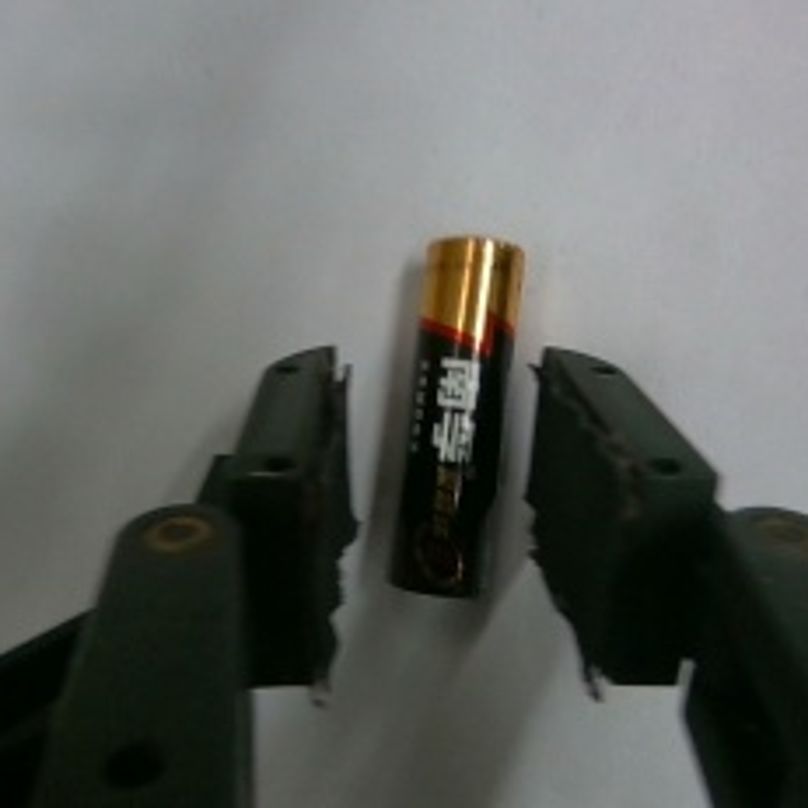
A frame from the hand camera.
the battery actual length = 0.048 m
